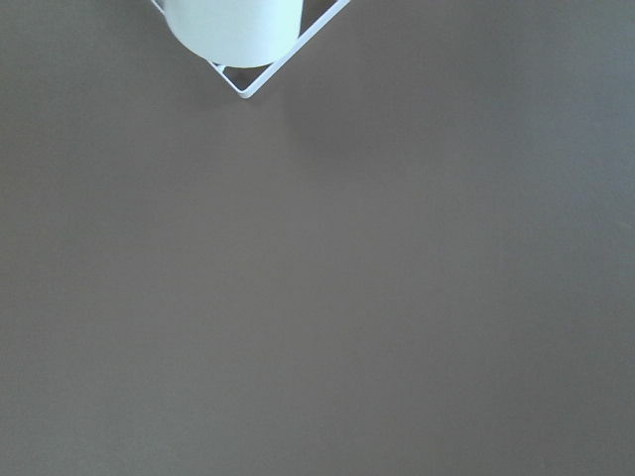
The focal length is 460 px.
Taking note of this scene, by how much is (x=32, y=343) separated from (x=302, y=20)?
1.032 feet

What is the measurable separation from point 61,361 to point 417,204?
292 millimetres

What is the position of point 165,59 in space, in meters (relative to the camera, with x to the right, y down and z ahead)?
(-0.114, -0.136, 0.344)

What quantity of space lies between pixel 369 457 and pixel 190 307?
17.3 centimetres

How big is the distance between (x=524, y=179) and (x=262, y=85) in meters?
0.206

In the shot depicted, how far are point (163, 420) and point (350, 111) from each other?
27.0 cm

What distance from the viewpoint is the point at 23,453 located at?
0.347 m

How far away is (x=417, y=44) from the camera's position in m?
0.341

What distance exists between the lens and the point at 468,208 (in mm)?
341

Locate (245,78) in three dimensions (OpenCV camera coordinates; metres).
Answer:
(-0.053, -0.119, 0.340)

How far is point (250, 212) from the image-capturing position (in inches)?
13.52

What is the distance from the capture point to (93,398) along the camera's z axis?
0.346 meters

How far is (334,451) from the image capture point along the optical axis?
34.3 cm

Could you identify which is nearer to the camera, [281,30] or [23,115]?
[281,30]

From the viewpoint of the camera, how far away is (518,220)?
341 mm

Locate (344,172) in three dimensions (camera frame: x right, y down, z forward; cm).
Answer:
(2.0, -5.1, 34.2)

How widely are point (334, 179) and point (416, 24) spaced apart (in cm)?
13.0

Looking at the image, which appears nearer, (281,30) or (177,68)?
(281,30)

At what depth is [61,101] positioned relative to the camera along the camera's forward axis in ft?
1.133

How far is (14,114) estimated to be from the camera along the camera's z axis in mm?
346

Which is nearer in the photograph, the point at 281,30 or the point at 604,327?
the point at 281,30
